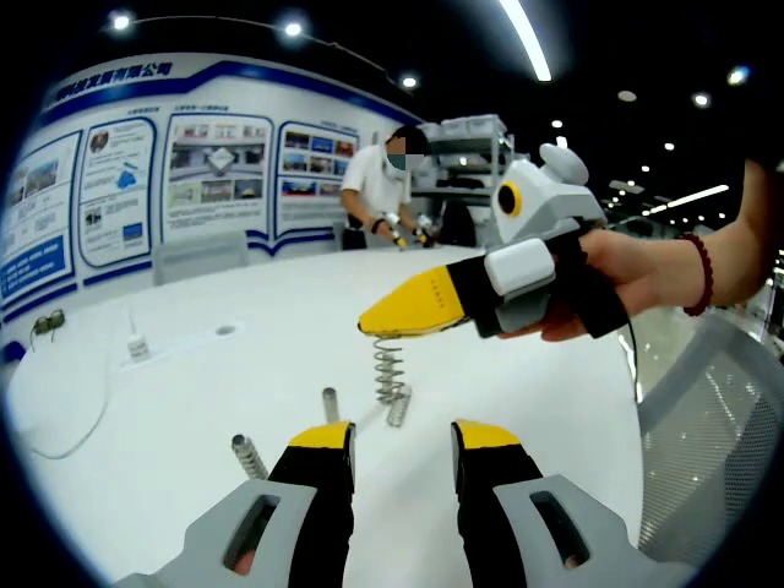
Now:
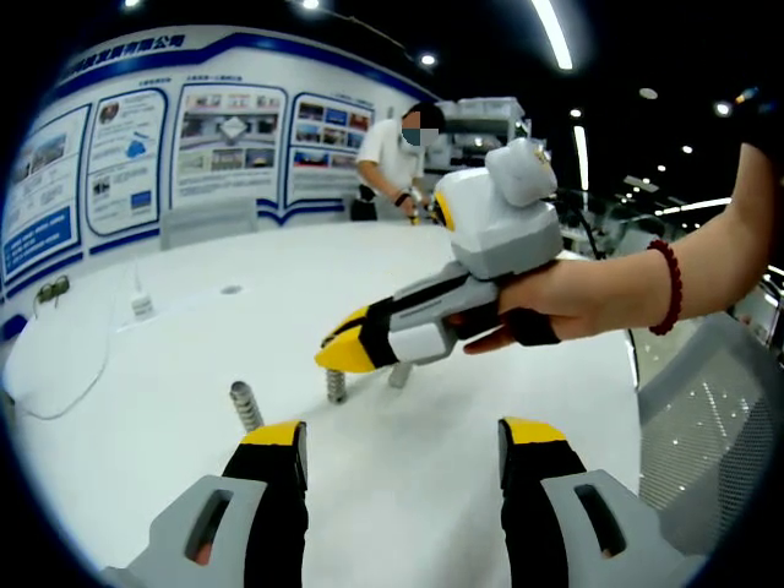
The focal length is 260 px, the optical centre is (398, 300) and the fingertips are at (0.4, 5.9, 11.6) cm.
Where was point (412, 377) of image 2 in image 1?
[409, 416]
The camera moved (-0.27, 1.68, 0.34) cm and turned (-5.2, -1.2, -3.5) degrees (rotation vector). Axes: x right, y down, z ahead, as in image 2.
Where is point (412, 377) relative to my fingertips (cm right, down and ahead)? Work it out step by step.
Same point in image 1: (409, 416)
Lens distortion: too large to triangulate
Depth by eye ≈ 24.7 cm
Right of the camera ≈ 1.4 cm
Down from the camera ≈ 7.6 cm
Offset = (right, down, depth) - fingertips = (1.4, 7.6, 24.7) - (0.4, 5.9, 11.6) = (1.0, 1.7, 13.1) cm
Between the fingers? no
